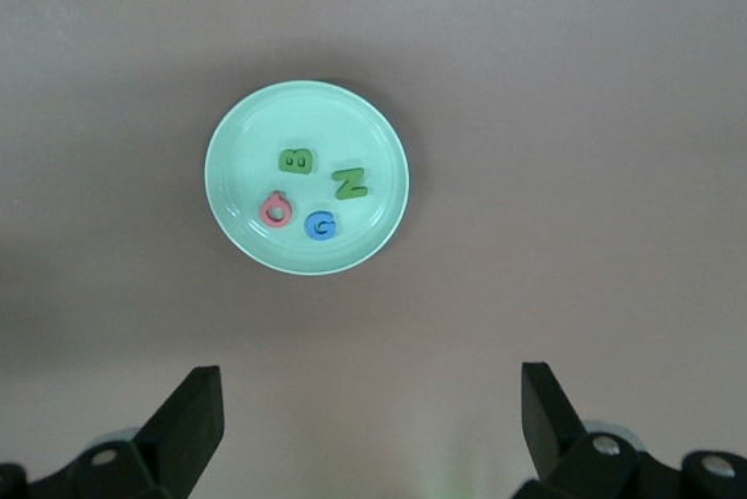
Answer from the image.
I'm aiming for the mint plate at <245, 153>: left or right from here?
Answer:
That's left.
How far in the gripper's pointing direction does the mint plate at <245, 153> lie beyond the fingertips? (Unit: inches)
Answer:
Around 14.0in forward.
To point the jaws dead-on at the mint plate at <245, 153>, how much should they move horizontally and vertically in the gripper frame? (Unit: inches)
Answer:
It's 5.7in left and 2.1in up.
